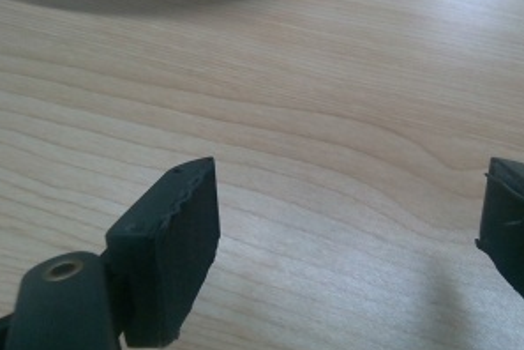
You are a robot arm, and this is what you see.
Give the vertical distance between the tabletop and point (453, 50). 0.000 m.
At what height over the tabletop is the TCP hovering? 0.023 m.
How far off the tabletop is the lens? 0.120 m.
